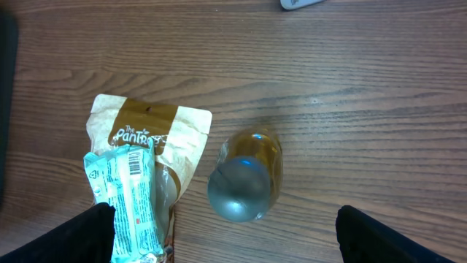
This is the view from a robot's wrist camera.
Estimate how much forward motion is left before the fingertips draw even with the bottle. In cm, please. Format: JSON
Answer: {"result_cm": 2.1}
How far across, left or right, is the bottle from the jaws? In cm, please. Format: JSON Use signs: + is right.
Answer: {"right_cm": 0.7}
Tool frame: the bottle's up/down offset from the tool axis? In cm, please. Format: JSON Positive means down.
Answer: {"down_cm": -0.4}
